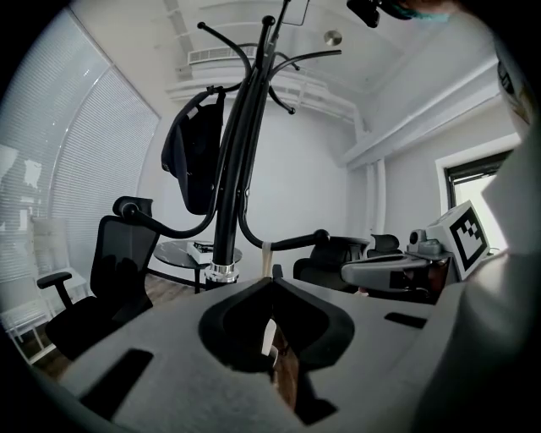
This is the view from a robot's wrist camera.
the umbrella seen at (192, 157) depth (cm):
24.5
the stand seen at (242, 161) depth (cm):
18.1
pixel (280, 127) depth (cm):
166.1
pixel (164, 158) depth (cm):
17.9
